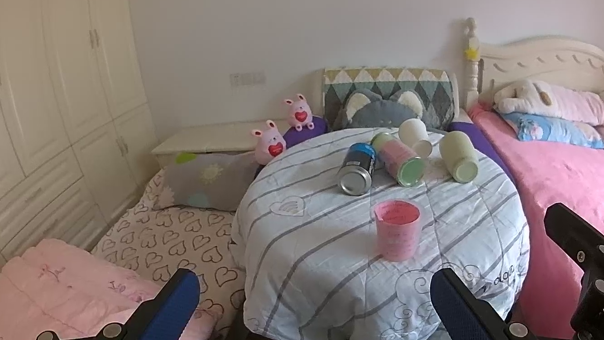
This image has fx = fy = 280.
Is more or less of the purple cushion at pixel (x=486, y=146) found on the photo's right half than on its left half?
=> More
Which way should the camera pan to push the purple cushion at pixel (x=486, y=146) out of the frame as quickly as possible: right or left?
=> Left
